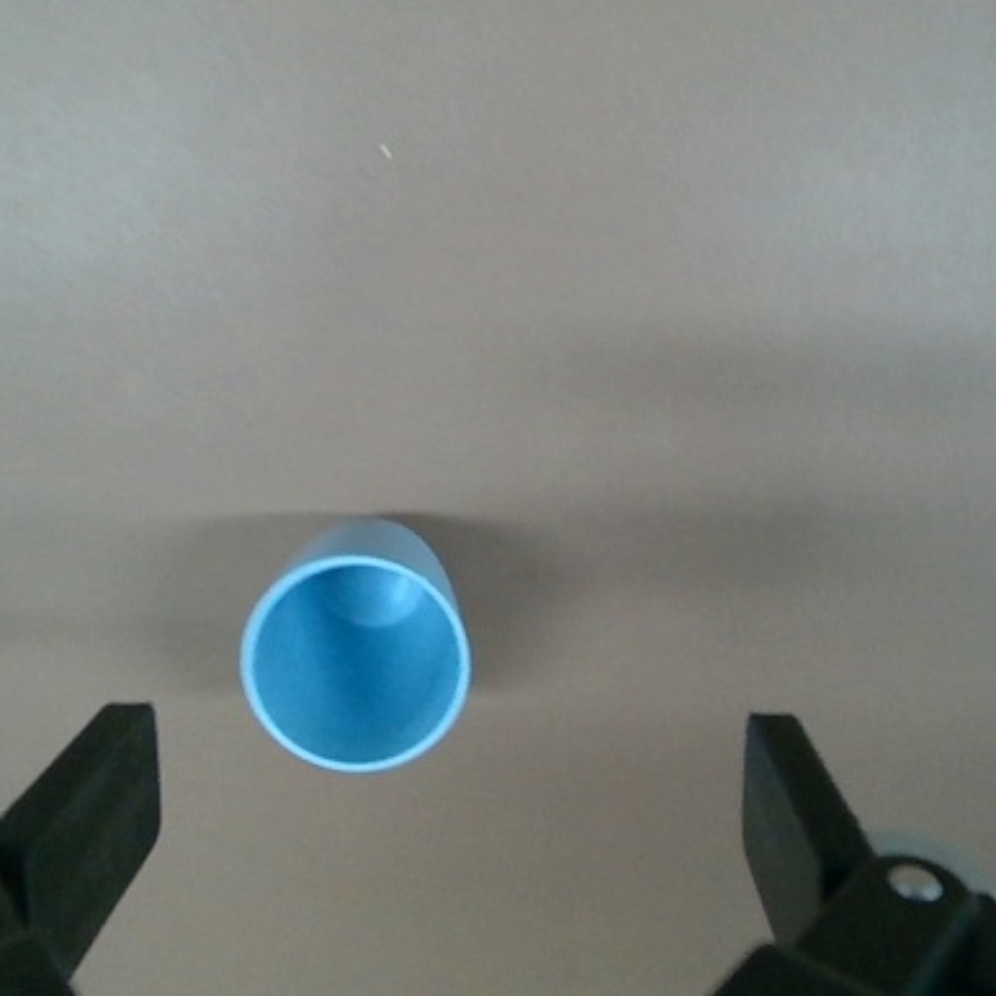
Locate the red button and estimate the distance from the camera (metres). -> Not in the image.
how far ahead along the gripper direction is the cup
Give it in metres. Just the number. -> 0.260
